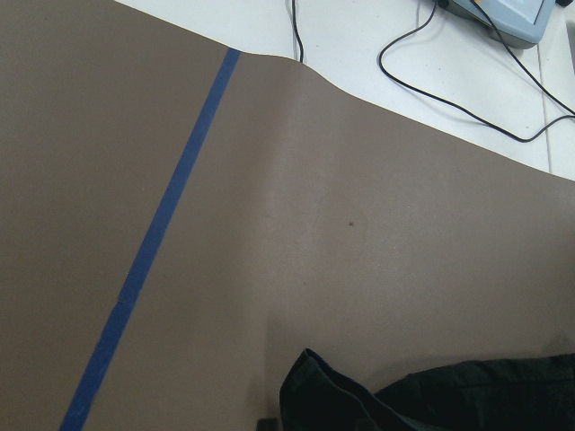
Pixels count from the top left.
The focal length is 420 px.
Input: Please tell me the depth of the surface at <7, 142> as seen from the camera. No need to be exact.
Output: 25 cm.
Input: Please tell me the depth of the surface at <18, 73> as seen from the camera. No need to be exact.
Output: 27 cm.
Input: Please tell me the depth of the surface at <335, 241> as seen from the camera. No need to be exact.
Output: 28 cm.
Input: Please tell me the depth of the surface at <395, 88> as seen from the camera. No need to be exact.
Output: 52 cm.
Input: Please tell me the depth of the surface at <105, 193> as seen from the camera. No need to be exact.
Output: 26 cm.
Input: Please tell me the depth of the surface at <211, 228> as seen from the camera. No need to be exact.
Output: 26 cm.
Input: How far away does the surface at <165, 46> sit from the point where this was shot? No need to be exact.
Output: 32 cm.
